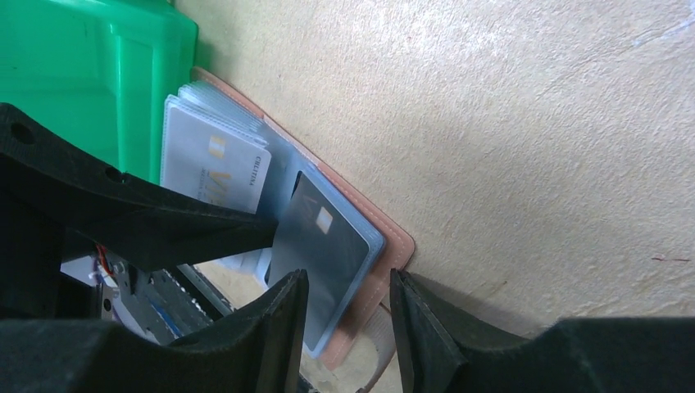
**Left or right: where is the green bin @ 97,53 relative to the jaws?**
left

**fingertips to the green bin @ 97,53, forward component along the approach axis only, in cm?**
about 20.1 cm

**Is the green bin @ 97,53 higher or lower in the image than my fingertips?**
higher

